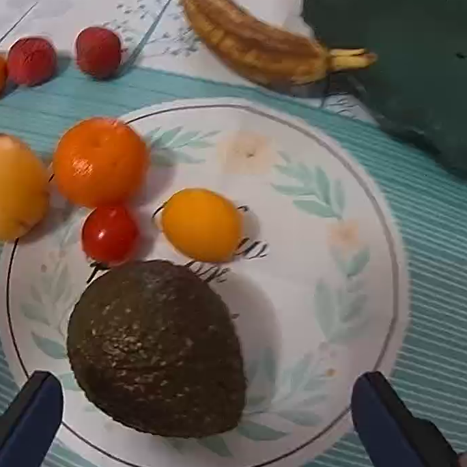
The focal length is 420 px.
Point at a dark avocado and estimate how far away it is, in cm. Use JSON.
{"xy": [154, 347], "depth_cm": 13.1}
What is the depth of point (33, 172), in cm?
18.0
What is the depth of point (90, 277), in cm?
19.0
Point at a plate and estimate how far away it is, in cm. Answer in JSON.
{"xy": [317, 302], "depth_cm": 18.5}
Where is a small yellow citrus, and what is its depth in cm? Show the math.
Pixel: (199, 221)
Edge pixels: (163, 205), (238, 242)
Size in the image = √((238 - 163)² + (242 - 205)²) = 84 px
True size ≈ 3.6 cm
Distance from the camera = focal length × true size / size in the image = 420 × 3.6 / 84 = 18.0 cm
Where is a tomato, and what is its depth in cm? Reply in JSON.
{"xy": [108, 237], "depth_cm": 17.9}
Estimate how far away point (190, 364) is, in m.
0.13
